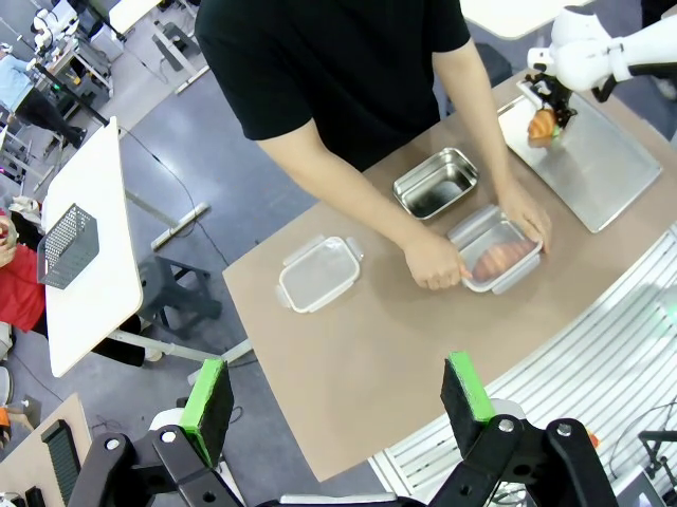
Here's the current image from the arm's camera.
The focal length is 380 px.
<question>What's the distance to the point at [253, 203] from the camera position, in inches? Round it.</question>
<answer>88 in</answer>
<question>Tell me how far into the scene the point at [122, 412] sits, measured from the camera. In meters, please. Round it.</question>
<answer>2.05 m</answer>
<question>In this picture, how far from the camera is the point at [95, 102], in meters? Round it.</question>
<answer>3.72 m</answer>
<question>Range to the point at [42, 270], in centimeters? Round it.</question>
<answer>123 cm</answer>
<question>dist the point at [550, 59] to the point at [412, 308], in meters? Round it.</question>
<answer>0.63 m</answer>
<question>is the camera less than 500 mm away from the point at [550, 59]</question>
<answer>no</answer>
